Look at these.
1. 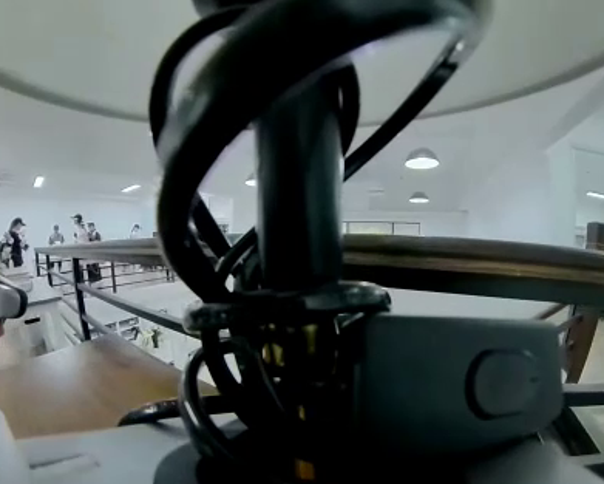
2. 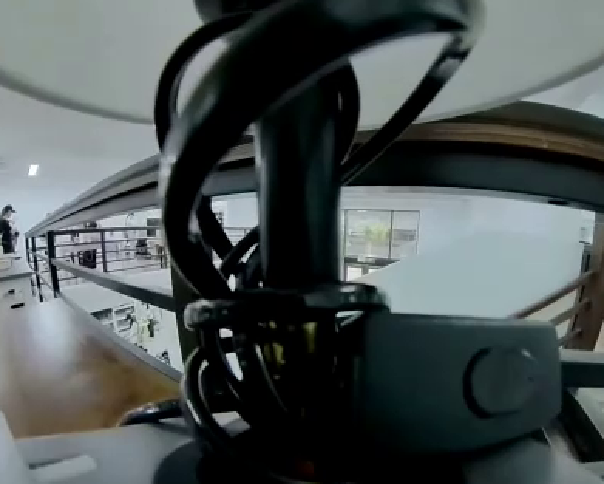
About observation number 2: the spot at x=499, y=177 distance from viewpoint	149 mm
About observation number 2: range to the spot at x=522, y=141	131 mm
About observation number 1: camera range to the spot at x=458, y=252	249 mm
